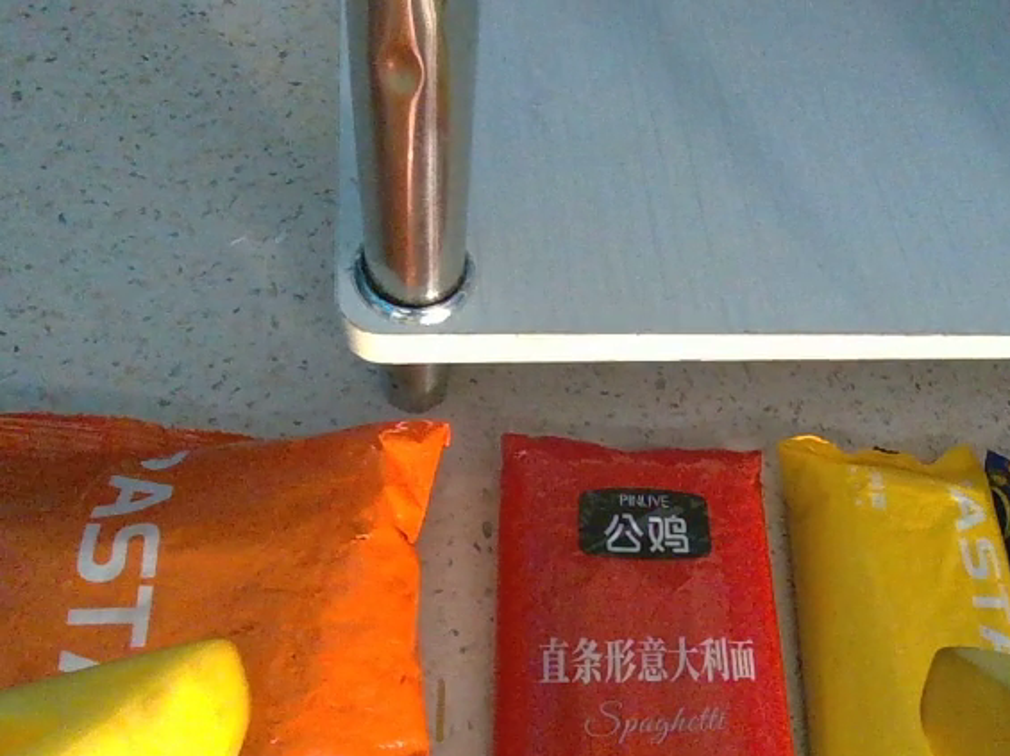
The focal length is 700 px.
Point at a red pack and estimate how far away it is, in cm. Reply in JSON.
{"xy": [646, 742], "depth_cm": 18.3}
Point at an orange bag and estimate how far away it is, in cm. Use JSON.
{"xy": [149, 537], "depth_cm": 15.8}
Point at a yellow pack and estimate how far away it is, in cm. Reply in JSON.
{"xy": [900, 562], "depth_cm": 21.8}
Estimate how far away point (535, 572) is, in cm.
19.9
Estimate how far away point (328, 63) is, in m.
0.288
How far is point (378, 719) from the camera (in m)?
0.167
